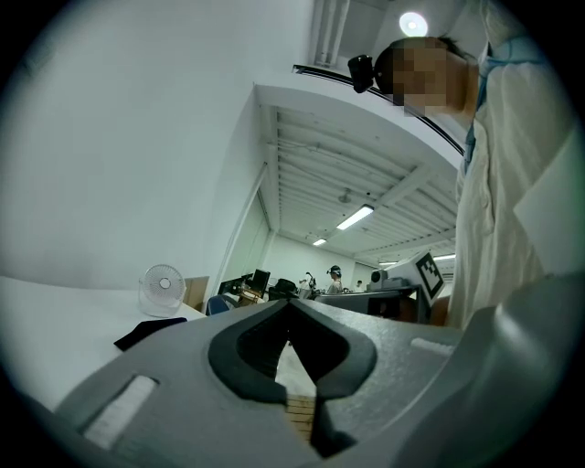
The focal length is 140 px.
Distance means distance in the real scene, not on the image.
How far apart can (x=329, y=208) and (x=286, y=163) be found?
152.2 centimetres

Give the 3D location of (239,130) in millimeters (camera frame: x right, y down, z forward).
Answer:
(-446, -919, 1036)

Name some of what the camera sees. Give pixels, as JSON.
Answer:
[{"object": "bag", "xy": [151, 332]}]

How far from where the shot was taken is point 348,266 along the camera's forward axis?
4759 mm

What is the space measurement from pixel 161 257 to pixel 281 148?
2021 mm

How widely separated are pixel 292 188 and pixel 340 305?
294.6 centimetres

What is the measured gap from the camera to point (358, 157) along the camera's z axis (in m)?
1.624

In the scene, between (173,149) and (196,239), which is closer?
(173,149)

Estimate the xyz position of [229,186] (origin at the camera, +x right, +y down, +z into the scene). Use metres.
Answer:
(-0.597, -0.455, 1.281)

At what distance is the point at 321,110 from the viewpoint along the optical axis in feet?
3.264

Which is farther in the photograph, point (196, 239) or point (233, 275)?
point (233, 275)

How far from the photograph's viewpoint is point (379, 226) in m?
3.143

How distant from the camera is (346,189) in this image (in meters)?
2.351

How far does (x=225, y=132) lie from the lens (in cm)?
86.8

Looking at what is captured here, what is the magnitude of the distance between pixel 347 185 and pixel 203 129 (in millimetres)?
2217

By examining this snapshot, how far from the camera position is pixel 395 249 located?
12.066 feet

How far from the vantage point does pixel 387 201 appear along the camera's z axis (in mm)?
1953

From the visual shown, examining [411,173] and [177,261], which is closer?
[177,261]
